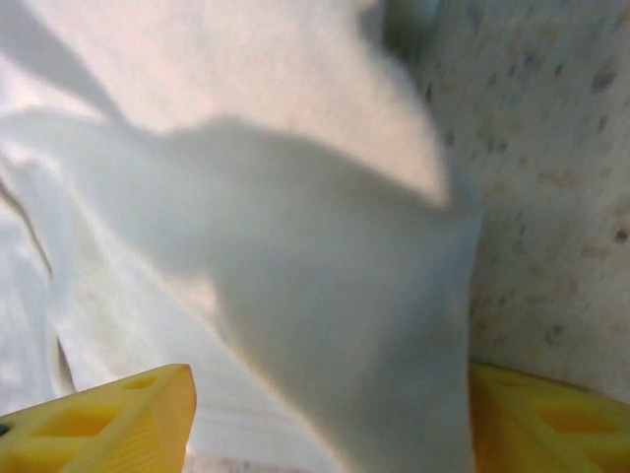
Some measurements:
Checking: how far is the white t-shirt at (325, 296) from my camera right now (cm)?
Approx. 9.4 centimeters

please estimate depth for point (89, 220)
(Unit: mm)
Approx. 130 millimeters

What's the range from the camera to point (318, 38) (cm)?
Approx. 7.7 centimeters

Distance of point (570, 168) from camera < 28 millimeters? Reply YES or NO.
NO

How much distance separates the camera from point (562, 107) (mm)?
Approx. 66 millimeters

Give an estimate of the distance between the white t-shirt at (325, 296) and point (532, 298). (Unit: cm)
Approx. 4.5 centimeters

